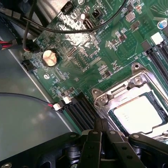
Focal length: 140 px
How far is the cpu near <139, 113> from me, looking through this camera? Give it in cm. Along the camera's viewing axis, the cpu near <139, 113> is 15.0 cm out.
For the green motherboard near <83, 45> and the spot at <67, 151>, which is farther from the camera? Between the green motherboard near <83, 45> and the spot at <67, 151>, the more distant from the lens is the green motherboard near <83, 45>.
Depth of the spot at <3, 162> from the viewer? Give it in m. The spot at <3, 162> has a depth from the camera of 0.074 m.
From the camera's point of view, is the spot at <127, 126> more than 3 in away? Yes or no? yes
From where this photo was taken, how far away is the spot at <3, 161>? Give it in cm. In camera coordinates, the spot at <3, 161> has a depth of 7.5 cm.
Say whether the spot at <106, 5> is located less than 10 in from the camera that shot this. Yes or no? yes
